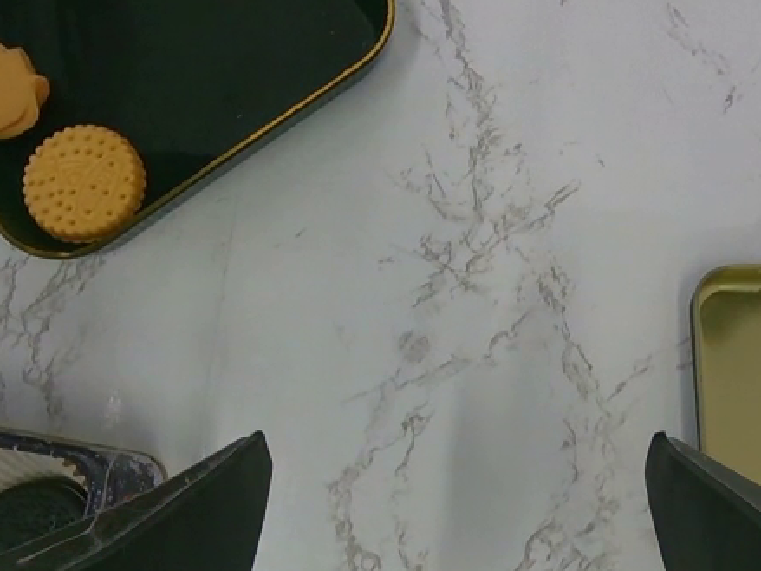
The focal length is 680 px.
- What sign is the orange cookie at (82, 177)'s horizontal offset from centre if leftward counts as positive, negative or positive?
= positive
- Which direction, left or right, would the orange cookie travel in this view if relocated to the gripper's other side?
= right
